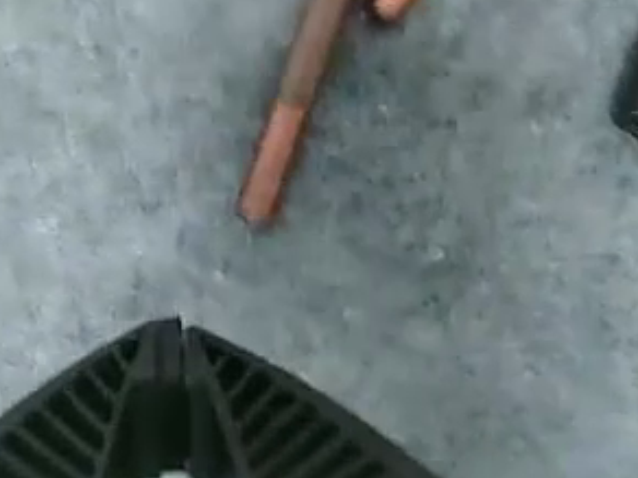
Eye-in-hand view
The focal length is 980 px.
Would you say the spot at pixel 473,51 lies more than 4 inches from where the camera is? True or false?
true
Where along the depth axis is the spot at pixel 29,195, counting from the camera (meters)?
around 0.218 meters
